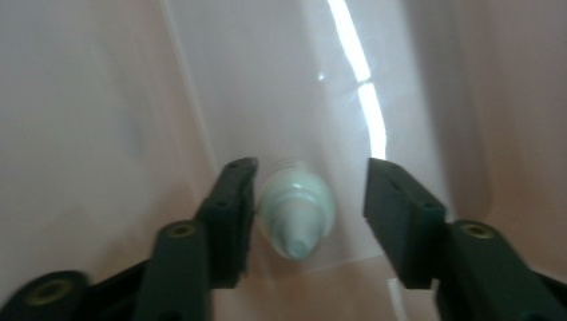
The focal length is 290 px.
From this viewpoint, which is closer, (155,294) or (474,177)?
(155,294)

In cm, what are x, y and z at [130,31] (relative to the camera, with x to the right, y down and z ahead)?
(-8.2, -6.9, 15.5)

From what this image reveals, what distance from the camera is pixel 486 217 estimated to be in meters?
0.17

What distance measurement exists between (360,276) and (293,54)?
13.3cm

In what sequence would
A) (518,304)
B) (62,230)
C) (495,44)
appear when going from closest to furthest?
(518,304) < (495,44) < (62,230)

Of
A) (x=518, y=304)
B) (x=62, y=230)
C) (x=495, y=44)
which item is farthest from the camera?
(x=62, y=230)

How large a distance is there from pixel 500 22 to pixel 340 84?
83mm

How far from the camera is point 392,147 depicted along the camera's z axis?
0.16 metres

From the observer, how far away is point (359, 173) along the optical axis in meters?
0.16

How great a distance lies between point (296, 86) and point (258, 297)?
0.12m

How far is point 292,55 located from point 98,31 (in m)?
0.10

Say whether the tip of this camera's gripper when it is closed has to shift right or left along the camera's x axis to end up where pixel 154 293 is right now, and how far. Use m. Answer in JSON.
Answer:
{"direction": "left", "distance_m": 0.030}

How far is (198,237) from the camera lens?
62 mm

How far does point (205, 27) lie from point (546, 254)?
22.9 centimetres

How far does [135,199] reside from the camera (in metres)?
0.17

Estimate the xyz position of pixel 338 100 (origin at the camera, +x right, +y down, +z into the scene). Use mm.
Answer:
(31, -32, 159)

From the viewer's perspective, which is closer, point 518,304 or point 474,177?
point 518,304

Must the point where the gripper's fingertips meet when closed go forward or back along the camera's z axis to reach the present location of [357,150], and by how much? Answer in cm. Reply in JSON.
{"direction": "forward", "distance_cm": 4.9}

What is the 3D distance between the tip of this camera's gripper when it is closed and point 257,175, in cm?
5.7

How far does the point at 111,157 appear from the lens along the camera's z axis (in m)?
0.16

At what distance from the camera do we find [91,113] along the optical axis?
0.16 m

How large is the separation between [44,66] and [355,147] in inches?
6.94

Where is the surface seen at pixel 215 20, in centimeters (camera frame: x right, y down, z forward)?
(-3.6, -7.4, 15.4)

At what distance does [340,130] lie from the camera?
16.0cm

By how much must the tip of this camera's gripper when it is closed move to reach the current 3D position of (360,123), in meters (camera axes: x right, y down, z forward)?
(0.034, -0.027, 0.048)

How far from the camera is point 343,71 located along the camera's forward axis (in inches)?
6.17
